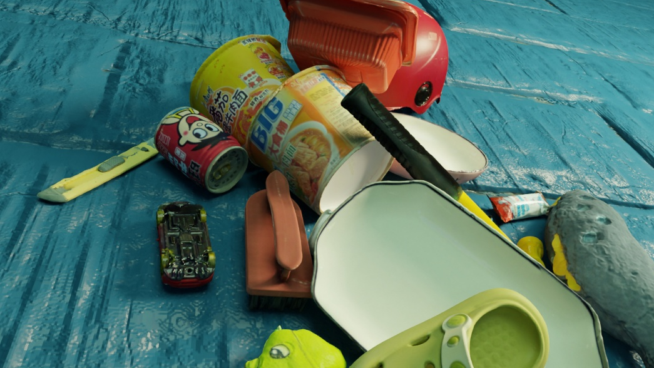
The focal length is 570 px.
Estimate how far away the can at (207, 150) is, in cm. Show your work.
Edges: (161, 119), (239, 179)
Physical size across the view ~ 11.2 cm
Size in pixels = sqrt((239 - 161)**2 + (179 - 119)**2) = 98 px
Distance = focal length * physical size / size in pixels = 570 * 11.2 / 98 = 65.1 cm
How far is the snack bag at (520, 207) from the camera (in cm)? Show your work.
Edges: (495, 210), (549, 204)
Physical size across the view ~ 7.1 cm
Size in pixels = sqrt((549 - 495)**2 + (210 - 204)**2) = 54 px
Distance = focal length * physical size / size in pixels = 570 * 7.1 / 54 = 74.9 cm
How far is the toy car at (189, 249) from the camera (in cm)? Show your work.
Edges: (182, 201), (189, 288)
Physical size across the view ~ 8.3 cm
Size in pixels = sqrt((189 - 182)**2 + (288 - 201)**2) = 87 px
Distance = focal length * physical size / size in pixels = 570 * 8.3 / 87 = 54.4 cm
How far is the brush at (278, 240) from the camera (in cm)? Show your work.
Edges: (277, 170), (278, 309)
Physical size across the view ~ 13.5 cm
Size in pixels = sqrt((278 - 277)**2 + (309 - 170)**2) = 139 px
Distance = focal length * physical size / size in pixels = 570 * 13.5 / 139 = 55.4 cm
